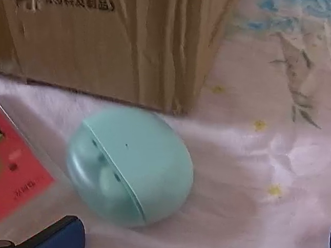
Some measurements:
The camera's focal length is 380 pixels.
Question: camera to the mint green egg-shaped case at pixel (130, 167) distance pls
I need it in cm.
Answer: Approximately 14.9 cm.

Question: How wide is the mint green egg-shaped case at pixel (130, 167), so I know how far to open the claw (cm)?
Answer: Approximately 5.0 cm.

